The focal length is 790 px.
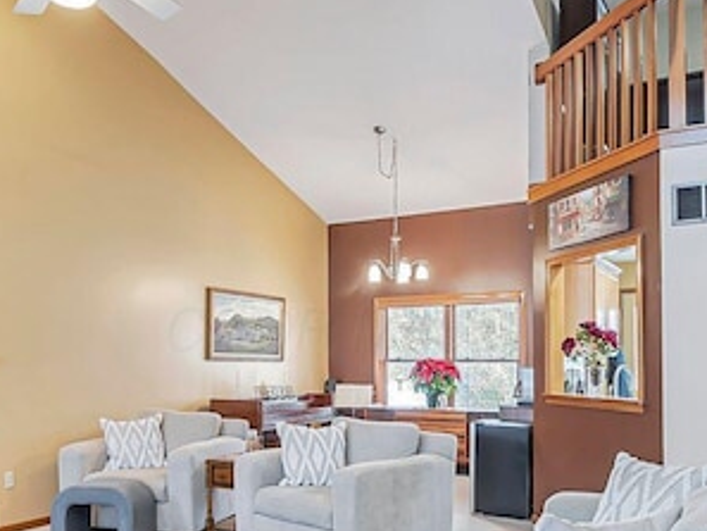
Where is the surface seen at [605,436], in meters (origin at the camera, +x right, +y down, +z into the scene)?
(1.58, 1.09, 4.97)

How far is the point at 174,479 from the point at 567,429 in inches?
107

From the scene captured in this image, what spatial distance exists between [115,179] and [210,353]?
74.8 inches

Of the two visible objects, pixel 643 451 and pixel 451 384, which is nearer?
pixel 643 451

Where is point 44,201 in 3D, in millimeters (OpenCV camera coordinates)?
(-2400, -487, 6056)

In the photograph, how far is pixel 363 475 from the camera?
4.56 meters

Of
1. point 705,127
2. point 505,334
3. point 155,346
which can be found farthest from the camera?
point 505,334

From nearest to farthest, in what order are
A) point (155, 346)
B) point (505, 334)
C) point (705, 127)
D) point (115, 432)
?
point (705, 127) → point (115, 432) → point (155, 346) → point (505, 334)

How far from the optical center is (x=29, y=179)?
19.6 feet

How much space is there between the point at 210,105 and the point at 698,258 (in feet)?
15.7

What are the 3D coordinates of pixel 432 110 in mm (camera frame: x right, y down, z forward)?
(671, -1330, 7060)

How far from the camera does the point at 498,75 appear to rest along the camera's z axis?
255 inches

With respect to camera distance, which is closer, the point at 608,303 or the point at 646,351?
the point at 646,351

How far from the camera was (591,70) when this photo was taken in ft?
17.8

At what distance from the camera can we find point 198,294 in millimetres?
7481

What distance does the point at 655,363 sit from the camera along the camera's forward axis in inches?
180

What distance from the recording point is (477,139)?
24.3ft

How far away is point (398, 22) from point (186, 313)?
10.5 feet

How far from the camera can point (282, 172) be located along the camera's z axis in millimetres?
8641

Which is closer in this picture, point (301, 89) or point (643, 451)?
point (643, 451)

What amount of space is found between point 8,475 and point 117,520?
105 cm

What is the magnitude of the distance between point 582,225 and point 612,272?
2.33m

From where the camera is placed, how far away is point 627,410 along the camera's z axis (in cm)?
478
